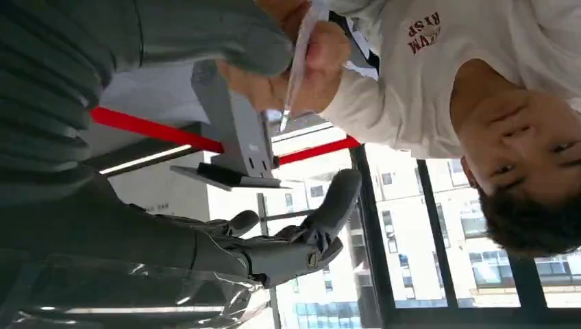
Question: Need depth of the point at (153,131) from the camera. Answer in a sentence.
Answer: Its depth is about 915 mm.

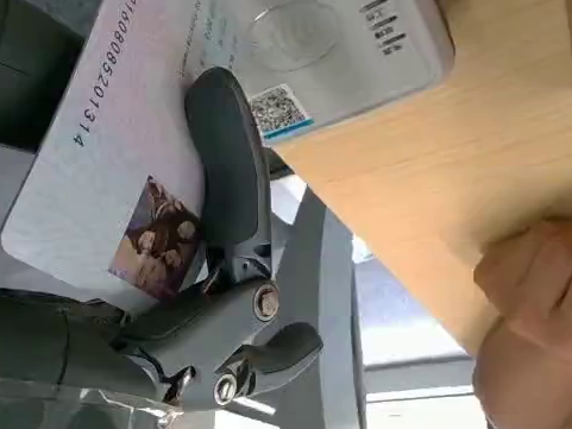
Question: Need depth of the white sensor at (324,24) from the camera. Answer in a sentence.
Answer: Its depth is about 171 mm.

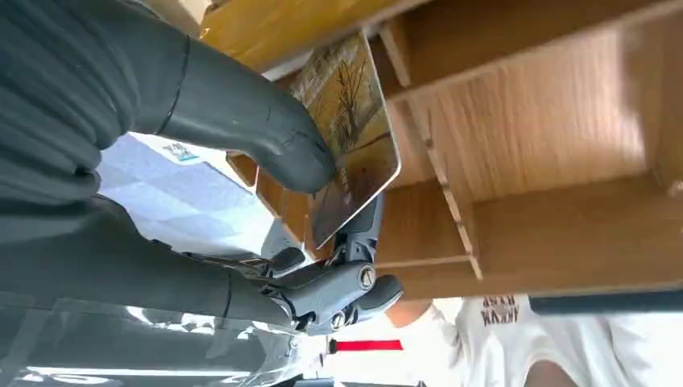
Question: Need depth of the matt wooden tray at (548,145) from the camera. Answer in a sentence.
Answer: Its depth is about 213 mm.

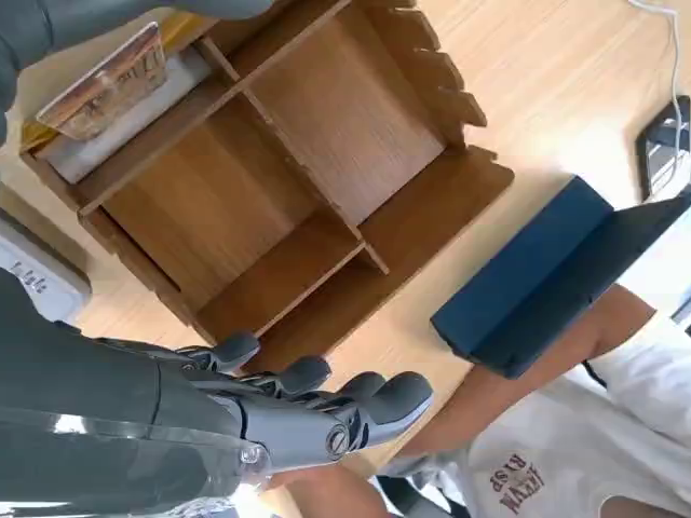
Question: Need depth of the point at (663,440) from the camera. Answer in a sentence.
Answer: Its depth is about 680 mm.

